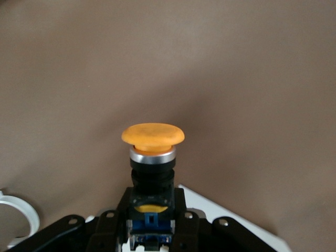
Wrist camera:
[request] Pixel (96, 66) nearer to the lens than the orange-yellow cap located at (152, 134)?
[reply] Nope
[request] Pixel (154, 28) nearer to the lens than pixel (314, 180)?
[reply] Yep
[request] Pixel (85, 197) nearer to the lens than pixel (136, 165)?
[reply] Nope
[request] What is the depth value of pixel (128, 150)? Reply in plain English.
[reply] 20.6 inches.
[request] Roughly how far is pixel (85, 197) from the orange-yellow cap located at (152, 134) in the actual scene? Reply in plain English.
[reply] Straight line: 20.6 inches.
